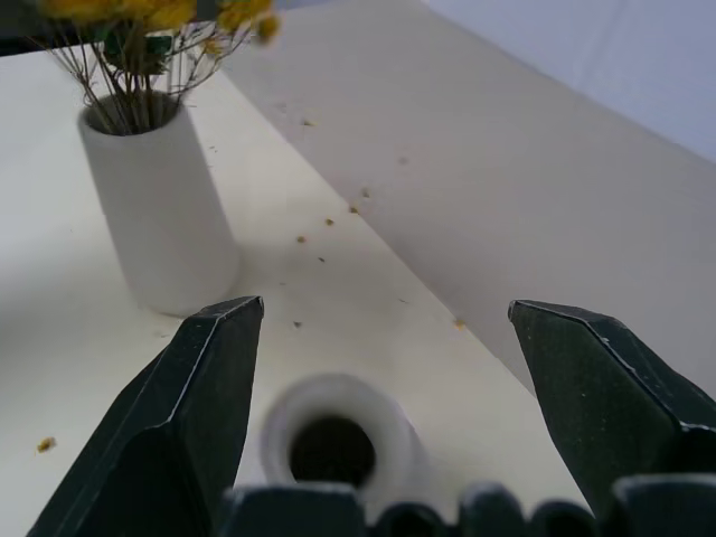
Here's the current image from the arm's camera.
[request] which of the point at 690,88 and the point at 520,73 does the camera see from farther away
[reply] The point at 520,73.
[request] How long would a straight line from the point at 572,85 to the point at 366,282 be?
[reply] 46.3 centimeters.
[request] I'd like the distance from the camera to the point at 220,481.
[reply] 7.0 centimeters.
[request] Depth reading at the point at 366,282?
[reply] 35.1 centimeters.
[request] Determine the distance from the point at 520,73 to the point at 555,434.
[reply] 67.6 centimeters.
[request] From the camera's point of view, is the point at 555,434 more than 5 centimeters away? Reply YES or NO.
[reply] YES.
[request] How far would I have to move to get from the point at 690,88 to the point at 625,463 in a straight line?
[reply] 58.5 centimeters.
[request] I want the one farther from the camera, the point at 572,85 or the point at 625,463.
[reply] The point at 572,85.
